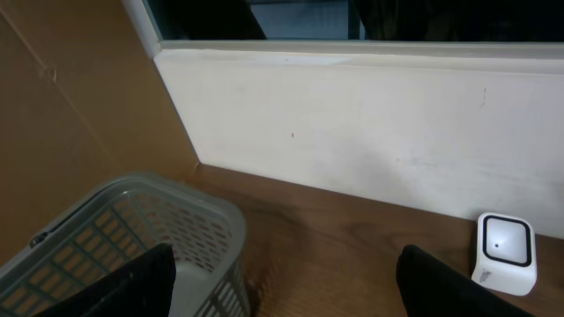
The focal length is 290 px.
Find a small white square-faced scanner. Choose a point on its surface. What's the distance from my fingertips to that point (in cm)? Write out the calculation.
Where the fingertips would meet: at (281, 259), depth ≈ 9.5 cm
Small white square-faced scanner: at (504, 273), depth ≈ 49.5 cm
Ahead = object depth − fingertip depth = 49.5 − 9.5 = 40.0 cm
Right of the fingertips ≈ 38.7 cm
Down from the fingertips ≈ 16.7 cm
Straight-line distance = √(ahead² + right² + down²) = √(40.0² + 38.7² + 16.7²) = 58.1 cm
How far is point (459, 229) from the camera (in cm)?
63.5
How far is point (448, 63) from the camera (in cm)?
46.0
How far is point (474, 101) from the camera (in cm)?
47.6
